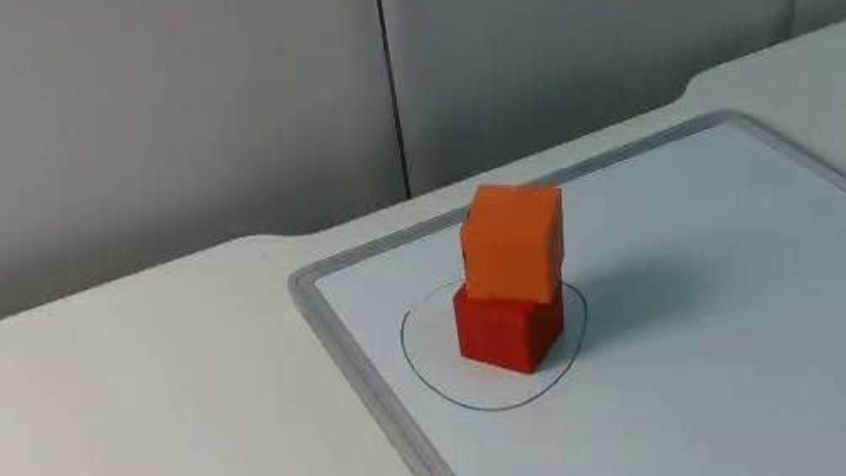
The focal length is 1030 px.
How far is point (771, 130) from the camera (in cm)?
81.8
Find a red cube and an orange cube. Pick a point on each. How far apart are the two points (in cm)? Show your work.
Red cube: at (507, 332), depth ≈ 61.2 cm
Orange cube: at (512, 239), depth ≈ 57.2 cm
Gap across the image ≈ 5.0 cm
Depth gap = 61.2 - 57.2 = 4.0 cm
Straight-line distance = sqrt(gap across the image^2 + depth gap^2) = sqrt(5.0^2 + 4.0^2) = 6.4 cm
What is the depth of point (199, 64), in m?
0.744
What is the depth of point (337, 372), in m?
0.659
